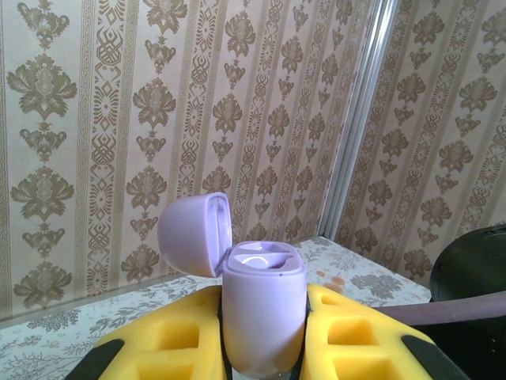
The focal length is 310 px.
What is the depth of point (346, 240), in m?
0.901
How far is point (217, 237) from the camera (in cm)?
8.0
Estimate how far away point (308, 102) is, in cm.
71.2
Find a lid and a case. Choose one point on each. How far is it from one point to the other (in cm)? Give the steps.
Lid: pixel (195, 235), depth ≈ 7.2 cm
Case: pixel (263, 317), depth ≈ 6.6 cm
Gap across the image ≈ 2.3 cm
Depth gap = 7.2 - 6.6 = 0.6 cm
Distance = √(gap across the image² + depth gap²) = √(2.3² + 0.6²) = 2.4 cm
